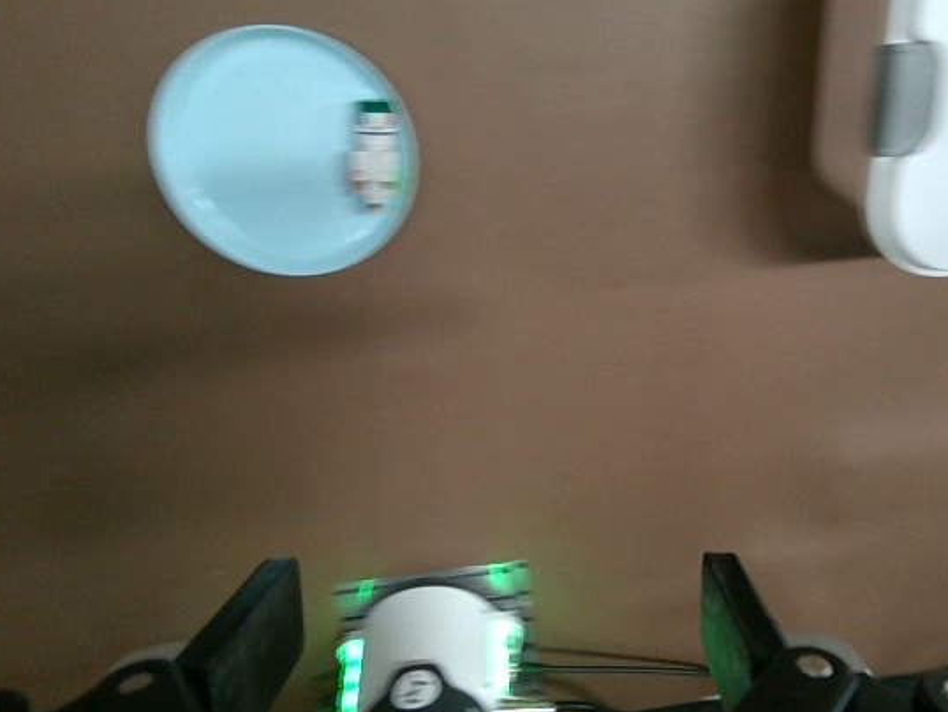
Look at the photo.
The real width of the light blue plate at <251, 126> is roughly 8 in.
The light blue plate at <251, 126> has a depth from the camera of 20 in.
